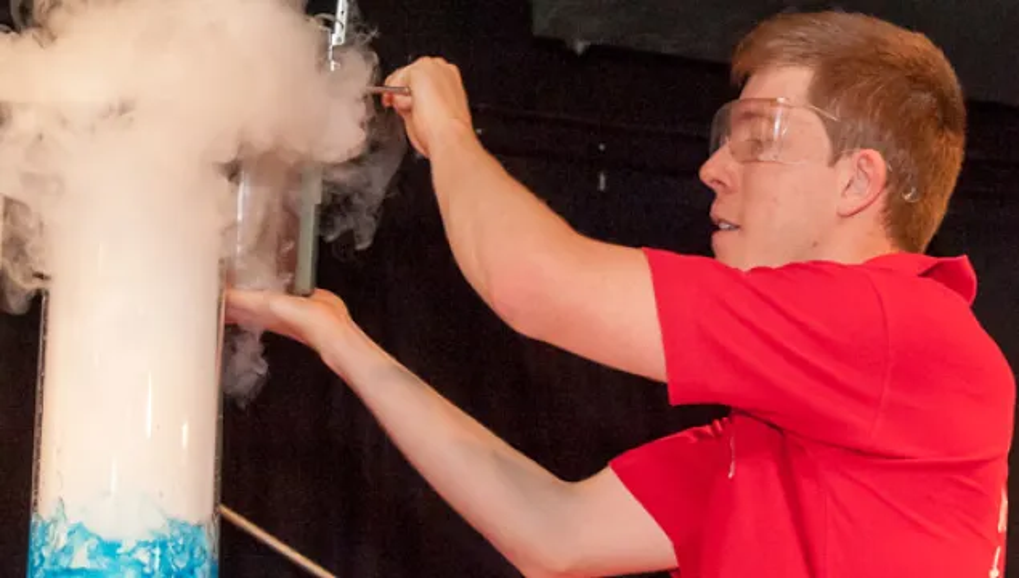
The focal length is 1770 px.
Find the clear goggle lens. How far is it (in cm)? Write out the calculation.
Pixel: (769, 132)
Edge pixels: (711, 127), (825, 135)
Size in pixels = √((825 - 711)² + (135 - 127)²) = 114 px
True size ≈ 10.0 cm
Distance = focal length · true size / size in pixels = 1770 · 10.0 / 114 = 155.3 cm
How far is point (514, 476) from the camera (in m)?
1.679
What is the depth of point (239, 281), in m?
1.472
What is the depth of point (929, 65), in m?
1.560
